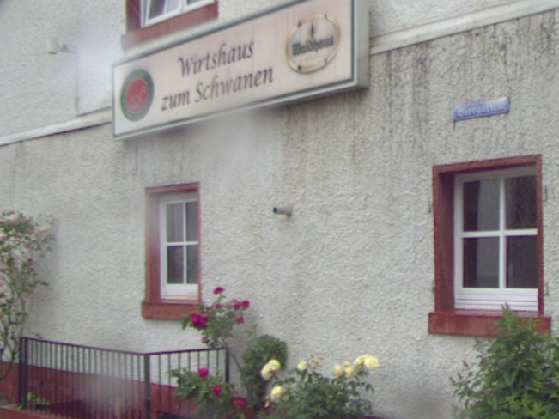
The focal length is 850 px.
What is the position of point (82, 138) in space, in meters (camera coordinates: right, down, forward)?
(-2.26, -0.77, 10.04)

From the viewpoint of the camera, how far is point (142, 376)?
8.94m

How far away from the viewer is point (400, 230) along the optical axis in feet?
21.1

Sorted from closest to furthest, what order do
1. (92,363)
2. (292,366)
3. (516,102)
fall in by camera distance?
(516,102) → (292,366) → (92,363)

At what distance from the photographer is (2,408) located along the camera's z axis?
1056cm

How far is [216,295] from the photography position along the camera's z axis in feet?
25.4

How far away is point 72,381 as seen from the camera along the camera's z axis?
391 inches

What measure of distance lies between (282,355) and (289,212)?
119cm

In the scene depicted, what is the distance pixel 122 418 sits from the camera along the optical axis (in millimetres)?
9369

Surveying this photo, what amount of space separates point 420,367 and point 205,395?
6.14 ft

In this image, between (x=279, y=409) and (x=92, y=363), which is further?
(x=92, y=363)

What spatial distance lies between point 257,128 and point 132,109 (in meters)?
1.84

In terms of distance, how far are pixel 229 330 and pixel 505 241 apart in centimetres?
299

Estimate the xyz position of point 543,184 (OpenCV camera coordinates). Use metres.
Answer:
(1.72, -0.16, 5.51)

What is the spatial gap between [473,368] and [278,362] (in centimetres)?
155

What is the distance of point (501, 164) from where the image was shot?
19.4ft

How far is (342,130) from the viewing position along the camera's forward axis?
6.88 meters

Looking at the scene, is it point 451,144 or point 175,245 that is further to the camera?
point 175,245

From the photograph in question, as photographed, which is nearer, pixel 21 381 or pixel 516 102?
pixel 516 102

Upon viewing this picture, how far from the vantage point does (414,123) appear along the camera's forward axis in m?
6.35

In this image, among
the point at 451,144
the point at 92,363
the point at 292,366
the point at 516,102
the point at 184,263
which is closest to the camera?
the point at 516,102

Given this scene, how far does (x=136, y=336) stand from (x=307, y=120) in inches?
130

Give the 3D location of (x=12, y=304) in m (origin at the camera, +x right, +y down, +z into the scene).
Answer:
(-3.46, 1.19, 11.19)
